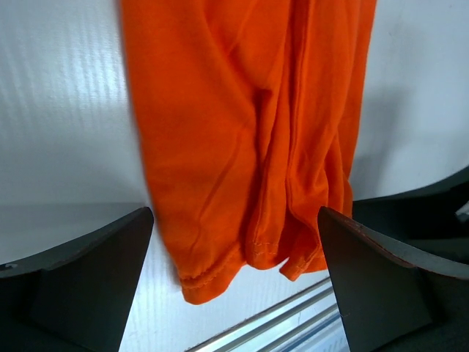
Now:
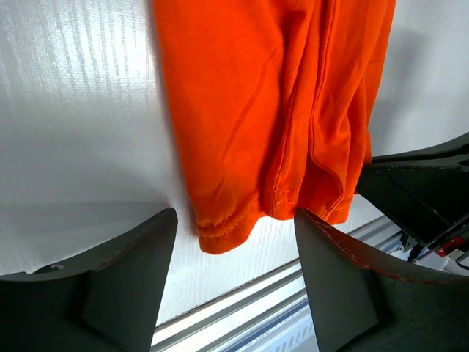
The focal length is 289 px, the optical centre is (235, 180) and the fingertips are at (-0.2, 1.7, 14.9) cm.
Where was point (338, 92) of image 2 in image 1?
[312, 151]
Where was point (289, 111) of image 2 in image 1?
[264, 171]
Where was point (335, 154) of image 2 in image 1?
[314, 205]
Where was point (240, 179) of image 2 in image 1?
[219, 234]
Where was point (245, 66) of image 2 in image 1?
[220, 137]
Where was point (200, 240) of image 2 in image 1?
[183, 291]
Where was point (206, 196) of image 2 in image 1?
[183, 251]
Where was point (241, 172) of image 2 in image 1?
[220, 227]
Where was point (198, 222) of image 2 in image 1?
[179, 275]
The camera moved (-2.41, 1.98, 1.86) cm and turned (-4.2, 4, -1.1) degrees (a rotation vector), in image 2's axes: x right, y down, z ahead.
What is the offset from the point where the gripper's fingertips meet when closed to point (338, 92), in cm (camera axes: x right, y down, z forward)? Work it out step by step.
Same point in image 1: (312, 151)
Lens distortion: small
Without the rotation = (312, 151) rotated by (4.2, -4, 1.1) degrees = (292, 131)
Parallax in x = 292 - 338 = -46 px
Pixels from centre = 292 - 235 = 57 px
Depth = (focal length × move right - pixels from centre × move ahead) / parallax = (289 × (-2.41) - 57 × 1.86) / (-46) = (-696.49 - 106.02) / (-46) = -802.51 / (-46) = 17.4 cm
Right of the camera = (x - centre x) × depth / focal length = (338 - 235) × 17.4 / 289 = 6.2 cm
Down from the camera = (y - centre y) × depth / focal length = (92 - 180) × 17.4 / 289 = -5.3 cm
From the fingertips = (right, down, depth) - fingertips = (6.2, -5.3, 17.4) - (-0.2, 1.7, 14.9) = (6.4, -7.0, 2.5) cm
Between the fingers? no
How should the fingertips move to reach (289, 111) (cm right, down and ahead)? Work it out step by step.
Same point in image 1: (264, 171)
Lens distortion: small
Without the rotation = (264, 171) rotated by (4.2, -4, 1.1) degrees = (244, 150)
Parallax in x = 244 - 289 = -45 px
Pixels from centre = 244 - 235 = 9 px
Depth = (focal length × move right - pixels from centre × move ahead) / parallax = (289 × (-2.41) - 9 × 1.86) / (-45) = (-696.49 - 16.74) / (-45) = -713.23 / (-45) = 15.8 cm
Right of the camera = (x - centre x) × depth / focal length = (289 - 235) × 15.8 / 289 = 3.0 cm
Down from the camera = (y - centre y) × depth / focal length = (111 - 180) × 15.8 / 289 = -3.8 cm
From the fingertips = (right, down, depth) - fingertips = (3.0, -3.8, 15.8) - (-0.2, 1.7, 14.9) = (3.2, -5.5, 0.9) cm
Between the fingers? no
